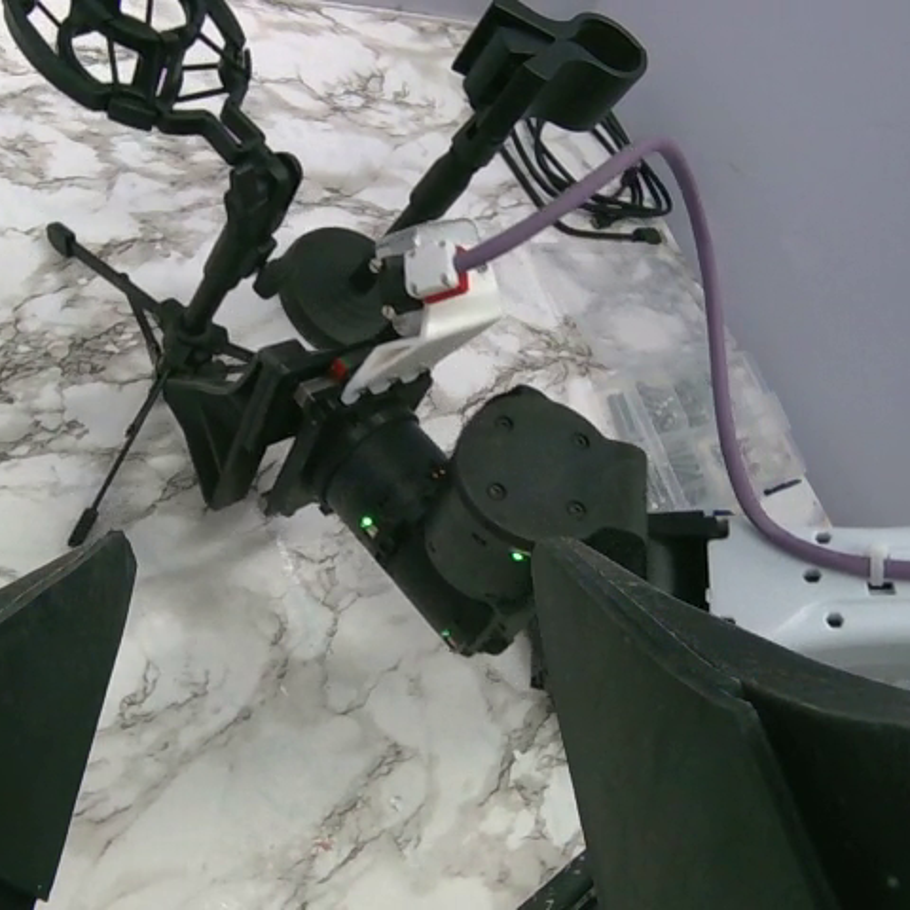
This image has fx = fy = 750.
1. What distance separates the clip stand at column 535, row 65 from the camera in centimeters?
Looking through the camera, the clip stand at column 535, row 65 is about 34.0 centimetres away.
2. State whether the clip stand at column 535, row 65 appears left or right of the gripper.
Relative to the gripper, the clip stand at column 535, row 65 is on the right.
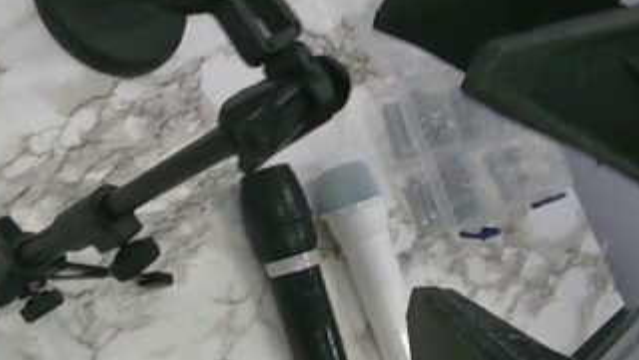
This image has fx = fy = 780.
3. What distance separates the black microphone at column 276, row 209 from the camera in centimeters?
Looking through the camera, the black microphone at column 276, row 209 is about 51.3 centimetres away.
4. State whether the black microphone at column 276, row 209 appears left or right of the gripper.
Relative to the gripper, the black microphone at column 276, row 209 is on the right.
